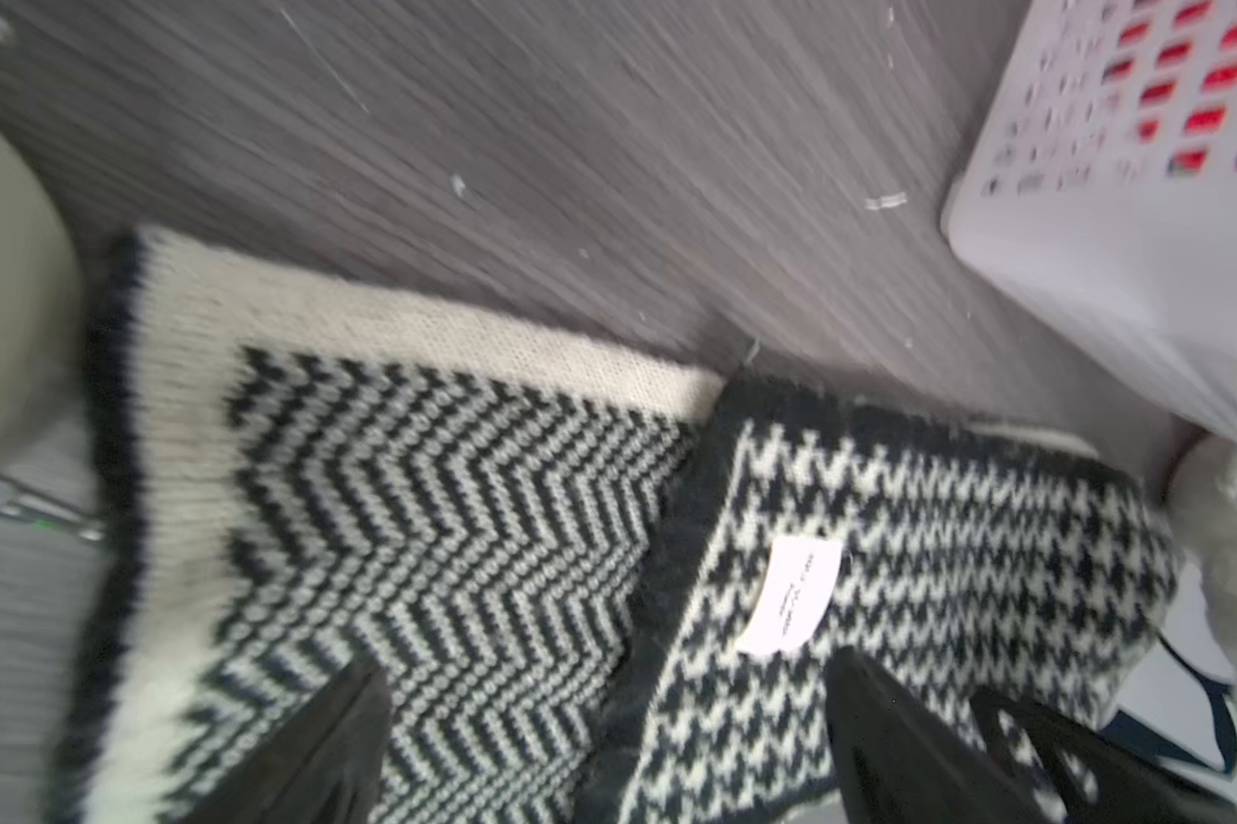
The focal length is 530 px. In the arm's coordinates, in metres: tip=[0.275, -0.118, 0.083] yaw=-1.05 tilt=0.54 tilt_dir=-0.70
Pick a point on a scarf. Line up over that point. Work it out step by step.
Scarf: at (450, 521)
Going straight down, the gripper lands at: (481, 522)
Error right in the picture ~ -0.008 m
Error up in the picture ~ 0.001 m
Picture right, in the arm's axes = (cos(yaw), sin(yaw)) = (cos(-1.05), sin(-1.05)) = (0.498, -0.867)
Picture up, in the arm's axes = (-sin(yaw), cos(yaw)) = (0.867, 0.498)
Move = error right * picture right + error up * picture up = -0.008 * (0.498, -0.867) + 0.001 * (0.867, 0.498) = (-0.003, 0.007) m
Goal = tip + move = (0.275, -0.118) + (-0.003, 0.007) = (0.272, -0.111) m
Distance to move = sqrt((-0.003)**2 + 0.007**2) = 0.008 m
Lined up already (within 0.02 m)? 0.008 < 0.02, so yes
